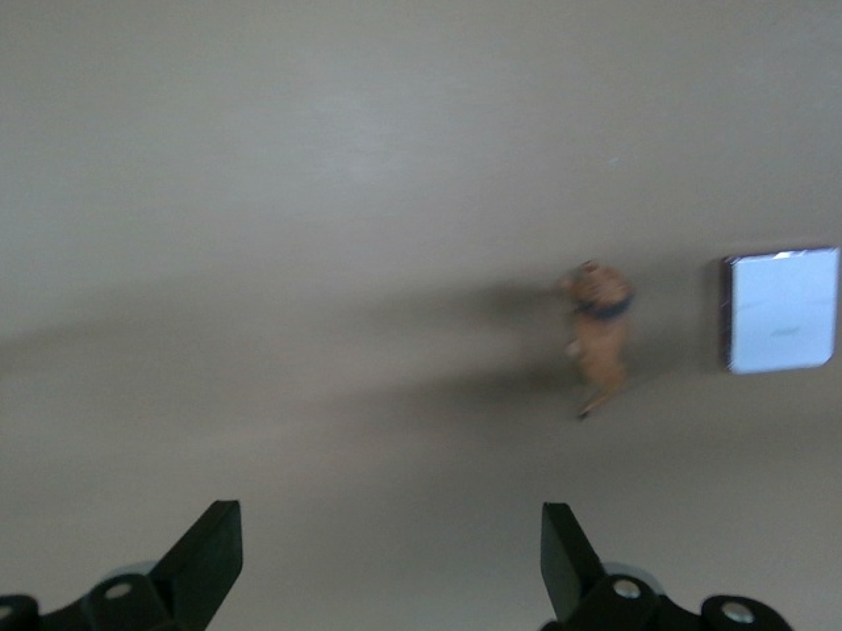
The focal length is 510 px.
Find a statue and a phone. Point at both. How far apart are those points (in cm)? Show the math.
Statue: at (596, 334), depth ≈ 33.8 cm
Phone: at (779, 309), depth ≈ 36.9 cm
Offset in the image plane ≈ 14.6 cm
Depth offset = 36.9 - 33.8 = 3.1 cm
Straight-line distance = √(offset in the image plane² + depth offset²) = √(14.6² + 3.1²) = 14.9 cm
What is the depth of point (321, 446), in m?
0.408
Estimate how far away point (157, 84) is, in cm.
35.2
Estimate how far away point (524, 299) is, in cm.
37.9
